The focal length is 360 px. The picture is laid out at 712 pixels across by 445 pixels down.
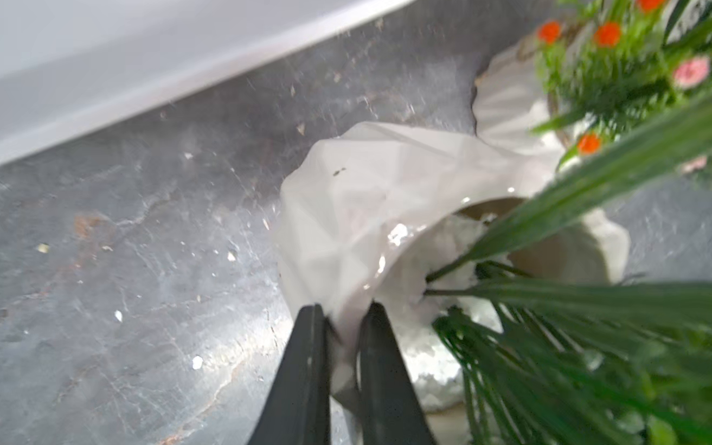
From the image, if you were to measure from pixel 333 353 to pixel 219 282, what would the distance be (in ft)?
0.557

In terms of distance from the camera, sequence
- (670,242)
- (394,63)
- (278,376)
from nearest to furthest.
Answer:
1. (278,376)
2. (394,63)
3. (670,242)

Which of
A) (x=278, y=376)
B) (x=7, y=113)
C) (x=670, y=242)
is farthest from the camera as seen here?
(x=670, y=242)

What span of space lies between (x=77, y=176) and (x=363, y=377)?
213 millimetres

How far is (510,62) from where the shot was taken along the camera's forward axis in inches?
10.54

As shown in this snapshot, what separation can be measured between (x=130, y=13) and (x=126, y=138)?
7.4 cm

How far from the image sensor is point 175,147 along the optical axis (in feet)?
0.722

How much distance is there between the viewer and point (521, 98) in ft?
0.836

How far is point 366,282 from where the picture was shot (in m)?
0.090

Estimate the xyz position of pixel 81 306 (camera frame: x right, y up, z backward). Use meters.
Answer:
(-0.165, -0.048, -0.197)

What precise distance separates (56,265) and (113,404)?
0.086 metres

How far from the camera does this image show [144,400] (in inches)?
8.41

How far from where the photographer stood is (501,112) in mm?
269

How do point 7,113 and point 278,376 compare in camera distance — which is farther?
point 7,113

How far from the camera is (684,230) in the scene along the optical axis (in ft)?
1.241

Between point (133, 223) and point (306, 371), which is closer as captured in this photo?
point (306, 371)

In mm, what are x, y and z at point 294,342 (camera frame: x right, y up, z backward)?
(-14, -25, -80)

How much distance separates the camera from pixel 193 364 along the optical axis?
0.227 metres

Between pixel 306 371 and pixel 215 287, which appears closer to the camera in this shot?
pixel 306 371

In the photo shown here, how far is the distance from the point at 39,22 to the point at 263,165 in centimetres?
15.4

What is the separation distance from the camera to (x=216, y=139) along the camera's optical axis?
232mm

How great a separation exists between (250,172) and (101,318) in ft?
0.416

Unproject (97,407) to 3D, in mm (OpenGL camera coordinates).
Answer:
(-156, -105, -201)
